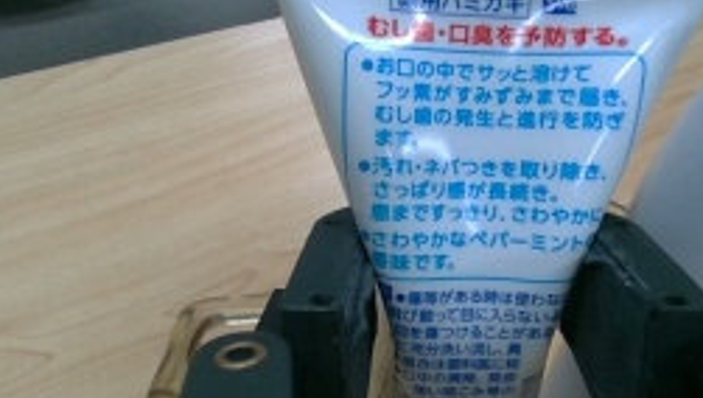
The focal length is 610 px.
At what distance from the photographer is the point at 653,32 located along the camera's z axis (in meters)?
0.077

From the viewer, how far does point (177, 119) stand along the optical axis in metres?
0.313

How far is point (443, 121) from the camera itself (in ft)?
0.266

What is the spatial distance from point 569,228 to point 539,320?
0.050ft

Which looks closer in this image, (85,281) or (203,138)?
(85,281)

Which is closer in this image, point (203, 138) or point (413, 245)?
point (413, 245)

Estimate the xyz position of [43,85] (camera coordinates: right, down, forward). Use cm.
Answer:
(-15.8, -5.8, 33.2)

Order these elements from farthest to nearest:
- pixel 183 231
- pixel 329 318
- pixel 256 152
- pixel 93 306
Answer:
pixel 256 152 → pixel 183 231 → pixel 93 306 → pixel 329 318

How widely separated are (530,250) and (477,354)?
0.018 metres

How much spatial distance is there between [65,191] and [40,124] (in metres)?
0.054

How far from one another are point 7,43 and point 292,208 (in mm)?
1394

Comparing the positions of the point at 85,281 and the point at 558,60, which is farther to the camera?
the point at 85,281

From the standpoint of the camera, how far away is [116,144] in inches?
11.72

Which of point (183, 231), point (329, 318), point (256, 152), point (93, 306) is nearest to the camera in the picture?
point (329, 318)

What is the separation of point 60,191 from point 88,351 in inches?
3.47

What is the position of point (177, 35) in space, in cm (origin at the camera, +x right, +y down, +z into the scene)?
(-39.5, -37.6, 145.8)

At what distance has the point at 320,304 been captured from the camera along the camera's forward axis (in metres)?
0.075

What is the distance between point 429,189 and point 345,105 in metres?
0.016

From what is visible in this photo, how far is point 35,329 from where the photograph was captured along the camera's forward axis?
0.729 feet

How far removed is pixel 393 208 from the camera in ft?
0.281

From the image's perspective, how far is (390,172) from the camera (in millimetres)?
84

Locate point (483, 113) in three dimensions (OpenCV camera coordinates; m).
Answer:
(0.018, -0.011, 0.080)

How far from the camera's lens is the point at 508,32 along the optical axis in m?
0.078
